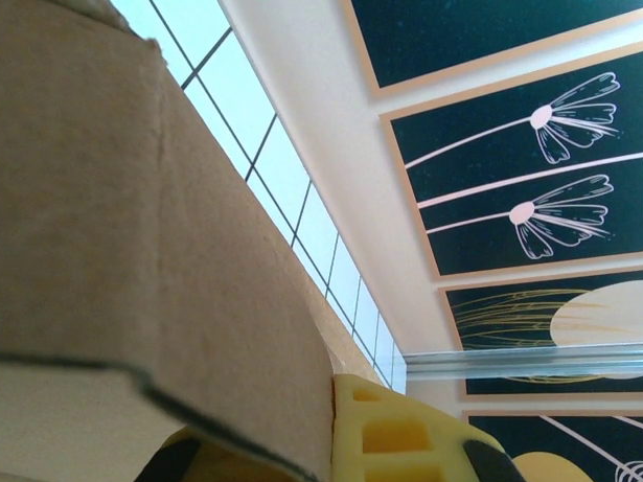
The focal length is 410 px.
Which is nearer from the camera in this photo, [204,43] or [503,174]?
[204,43]

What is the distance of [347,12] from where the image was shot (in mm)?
423

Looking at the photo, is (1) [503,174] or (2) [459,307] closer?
(1) [503,174]

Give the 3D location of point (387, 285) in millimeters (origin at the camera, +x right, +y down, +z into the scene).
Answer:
(117, 80, 736)

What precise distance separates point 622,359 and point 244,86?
2.655 feet

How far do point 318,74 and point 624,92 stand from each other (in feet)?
1.082

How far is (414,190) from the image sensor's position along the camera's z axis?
57.6cm

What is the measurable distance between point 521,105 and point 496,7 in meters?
0.112

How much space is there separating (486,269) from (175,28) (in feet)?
1.830

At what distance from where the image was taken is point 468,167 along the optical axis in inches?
21.13

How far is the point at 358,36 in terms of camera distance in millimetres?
438

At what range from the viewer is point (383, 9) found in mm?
417

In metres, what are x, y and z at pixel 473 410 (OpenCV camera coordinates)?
(0.300, 0.335, 0.810)

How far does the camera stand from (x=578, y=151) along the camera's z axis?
1.622 feet

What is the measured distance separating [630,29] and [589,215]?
24.4 centimetres

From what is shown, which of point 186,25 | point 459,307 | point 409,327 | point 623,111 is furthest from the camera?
point 409,327

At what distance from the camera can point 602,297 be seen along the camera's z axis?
674 mm

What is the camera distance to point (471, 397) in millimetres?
828

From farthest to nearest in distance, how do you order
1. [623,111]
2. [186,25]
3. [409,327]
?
[409,327], [623,111], [186,25]

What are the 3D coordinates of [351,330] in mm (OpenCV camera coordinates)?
(43, 128, 589)

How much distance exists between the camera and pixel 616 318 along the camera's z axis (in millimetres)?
708

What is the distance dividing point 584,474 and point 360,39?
75.9 cm

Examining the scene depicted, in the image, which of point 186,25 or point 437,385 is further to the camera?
point 437,385
